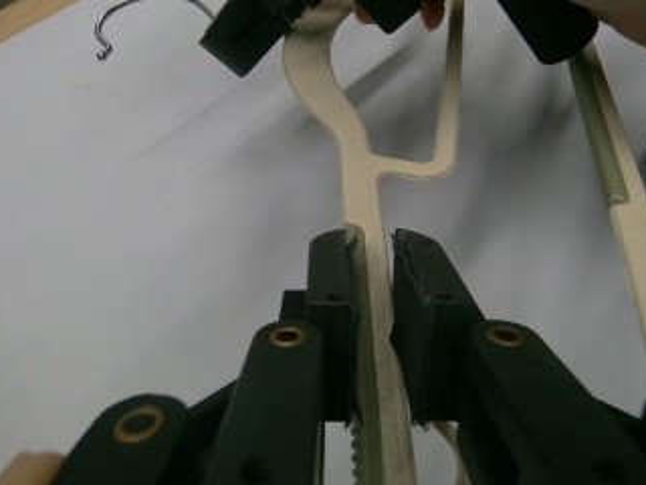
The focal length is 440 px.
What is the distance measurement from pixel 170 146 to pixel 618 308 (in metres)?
0.22

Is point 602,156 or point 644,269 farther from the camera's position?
point 602,156

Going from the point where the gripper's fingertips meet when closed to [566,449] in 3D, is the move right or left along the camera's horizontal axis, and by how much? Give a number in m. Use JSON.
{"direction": "right", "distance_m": 0.017}

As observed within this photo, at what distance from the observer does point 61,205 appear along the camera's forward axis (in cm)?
22.9

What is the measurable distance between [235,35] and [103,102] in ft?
0.43

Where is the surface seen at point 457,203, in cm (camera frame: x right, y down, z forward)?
(6.0, -1.8, 19.6)

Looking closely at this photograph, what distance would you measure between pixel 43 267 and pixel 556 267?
231 mm

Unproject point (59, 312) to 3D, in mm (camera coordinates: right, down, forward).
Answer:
(-119, 31, 197)

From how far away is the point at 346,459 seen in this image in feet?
0.47

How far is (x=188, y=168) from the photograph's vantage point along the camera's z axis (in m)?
0.23

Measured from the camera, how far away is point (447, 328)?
7.5 cm

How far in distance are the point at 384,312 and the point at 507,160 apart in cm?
14.1

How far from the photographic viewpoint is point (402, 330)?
0.09 metres

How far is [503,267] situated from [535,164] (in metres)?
0.06

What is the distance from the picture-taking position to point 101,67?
282 mm

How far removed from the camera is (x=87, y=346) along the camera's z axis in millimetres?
187

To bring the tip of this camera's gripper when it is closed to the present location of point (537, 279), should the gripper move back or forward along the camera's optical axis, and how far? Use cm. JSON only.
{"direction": "forward", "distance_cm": 6.0}

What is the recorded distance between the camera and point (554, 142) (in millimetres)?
205

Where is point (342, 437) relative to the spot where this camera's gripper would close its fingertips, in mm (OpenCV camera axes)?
(-4, 60, 38)

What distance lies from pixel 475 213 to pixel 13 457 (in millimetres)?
211

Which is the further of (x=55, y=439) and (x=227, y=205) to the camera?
(x=227, y=205)

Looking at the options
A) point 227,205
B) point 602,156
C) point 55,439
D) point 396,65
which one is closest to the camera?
point 602,156

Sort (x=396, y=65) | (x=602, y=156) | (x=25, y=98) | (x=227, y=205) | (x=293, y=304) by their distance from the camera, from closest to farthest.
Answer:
(x=293, y=304) → (x=602, y=156) → (x=227, y=205) → (x=396, y=65) → (x=25, y=98)

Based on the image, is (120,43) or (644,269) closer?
(644,269)

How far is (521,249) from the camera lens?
18.1 centimetres

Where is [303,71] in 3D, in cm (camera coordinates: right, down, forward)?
(-0.7, -5.9, 15.2)

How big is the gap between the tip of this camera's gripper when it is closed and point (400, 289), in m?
0.02
